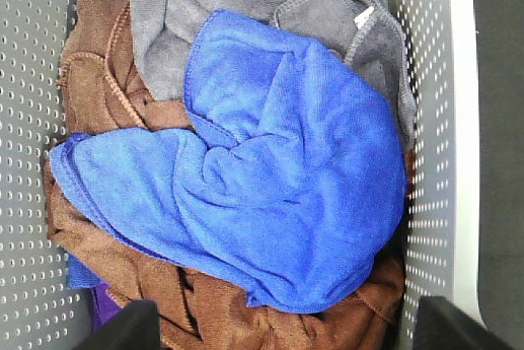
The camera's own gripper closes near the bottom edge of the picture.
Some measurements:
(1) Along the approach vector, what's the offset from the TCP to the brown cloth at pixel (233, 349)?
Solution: 17.0 cm along the approach axis.
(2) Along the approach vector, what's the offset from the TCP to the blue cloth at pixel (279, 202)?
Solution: 21.5 cm along the approach axis.
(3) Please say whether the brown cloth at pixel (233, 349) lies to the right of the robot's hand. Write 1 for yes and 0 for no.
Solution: 0
